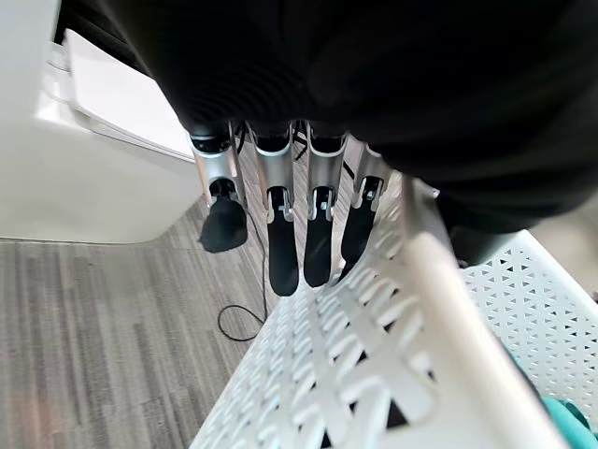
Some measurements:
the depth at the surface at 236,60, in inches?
2.5 inches
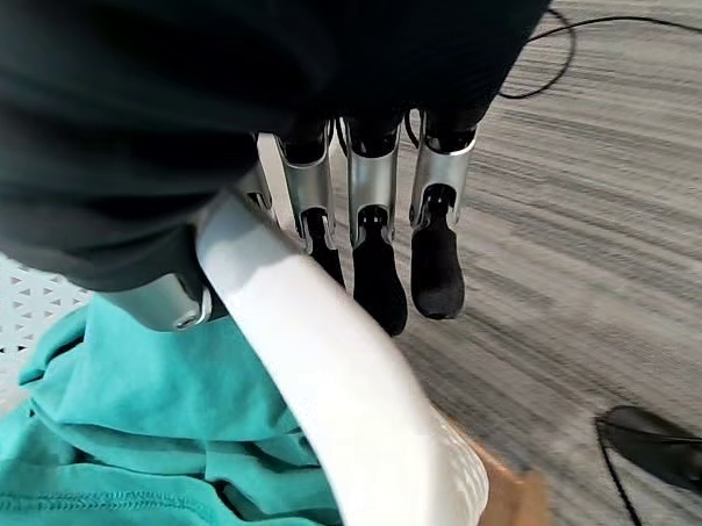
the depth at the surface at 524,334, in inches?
21.9 inches
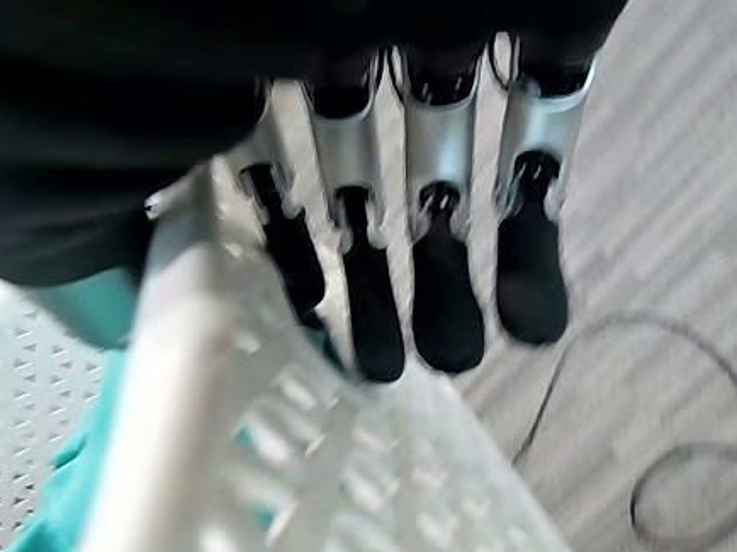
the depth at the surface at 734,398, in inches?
26.4 inches
